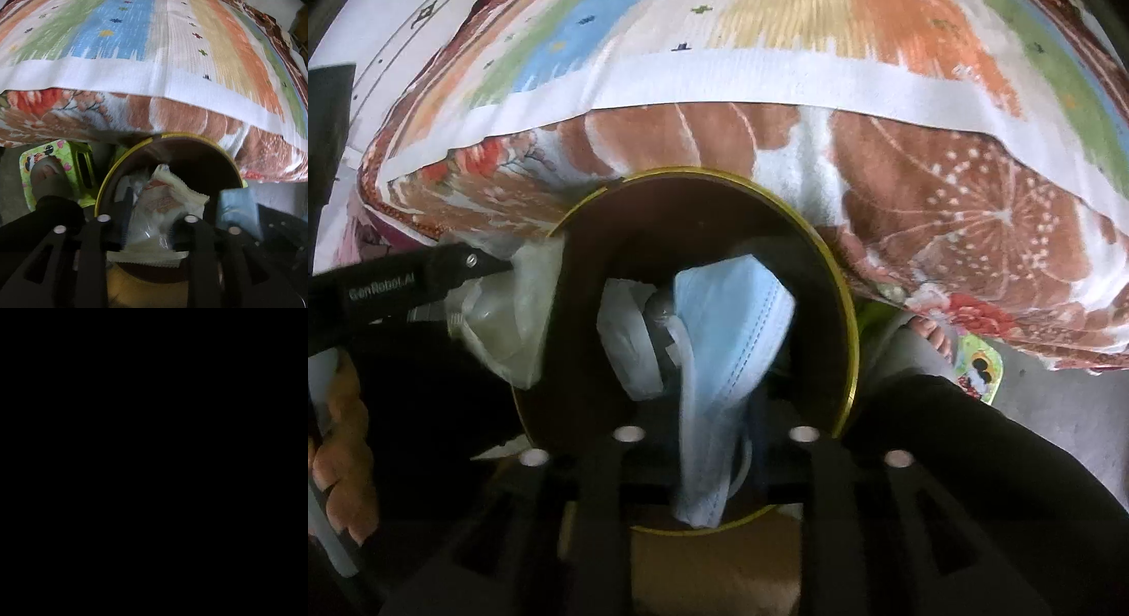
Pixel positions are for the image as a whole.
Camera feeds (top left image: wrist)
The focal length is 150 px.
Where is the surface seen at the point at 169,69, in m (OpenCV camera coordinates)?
(0.019, -0.103, 0.156)

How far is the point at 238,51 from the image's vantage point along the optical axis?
0.742 ft

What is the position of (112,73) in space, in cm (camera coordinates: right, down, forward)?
(-4.7, -9.3, 14.3)

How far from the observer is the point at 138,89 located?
151 mm

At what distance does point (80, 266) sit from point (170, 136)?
18.1 cm

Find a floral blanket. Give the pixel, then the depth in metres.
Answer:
(75, 118), 0.169 metres

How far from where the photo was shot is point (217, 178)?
0.267 metres

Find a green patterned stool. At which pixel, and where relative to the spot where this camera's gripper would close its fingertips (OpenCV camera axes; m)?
(68, 155), offset (-0.260, -0.033, 0.266)

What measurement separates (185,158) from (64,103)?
0.229m

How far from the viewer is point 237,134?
203 millimetres

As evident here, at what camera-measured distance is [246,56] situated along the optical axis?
0.761 feet

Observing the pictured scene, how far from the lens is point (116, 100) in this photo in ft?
0.507

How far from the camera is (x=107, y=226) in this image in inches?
2.72

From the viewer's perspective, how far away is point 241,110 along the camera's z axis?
183 millimetres

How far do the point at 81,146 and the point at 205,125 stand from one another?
48.6cm

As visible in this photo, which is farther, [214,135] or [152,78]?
[214,135]

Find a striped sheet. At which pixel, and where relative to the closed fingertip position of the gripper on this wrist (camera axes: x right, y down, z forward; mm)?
[122, 59], offset (-31, -151, 16)

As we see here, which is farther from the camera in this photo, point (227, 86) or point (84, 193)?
point (84, 193)

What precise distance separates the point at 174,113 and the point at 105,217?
0.141 m
